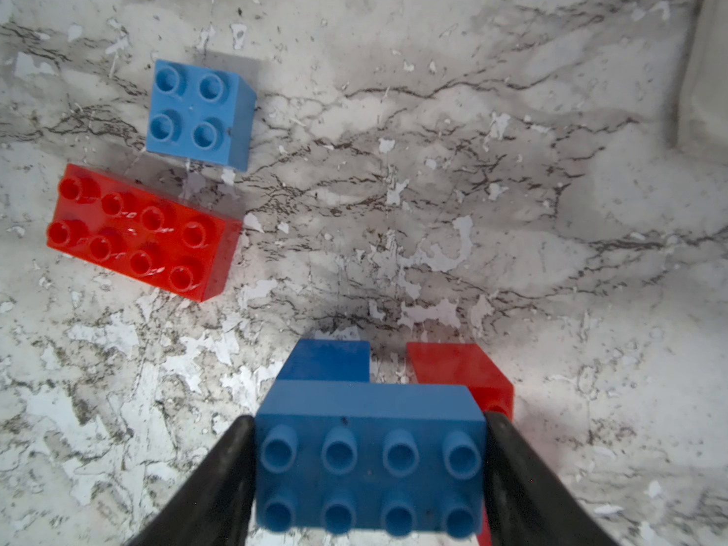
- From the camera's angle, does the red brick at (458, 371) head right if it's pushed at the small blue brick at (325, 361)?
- No
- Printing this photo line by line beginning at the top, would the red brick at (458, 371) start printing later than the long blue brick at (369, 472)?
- No
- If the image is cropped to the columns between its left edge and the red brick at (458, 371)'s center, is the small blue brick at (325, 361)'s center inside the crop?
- Yes
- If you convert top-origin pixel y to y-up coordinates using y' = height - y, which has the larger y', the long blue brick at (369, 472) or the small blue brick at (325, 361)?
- The small blue brick
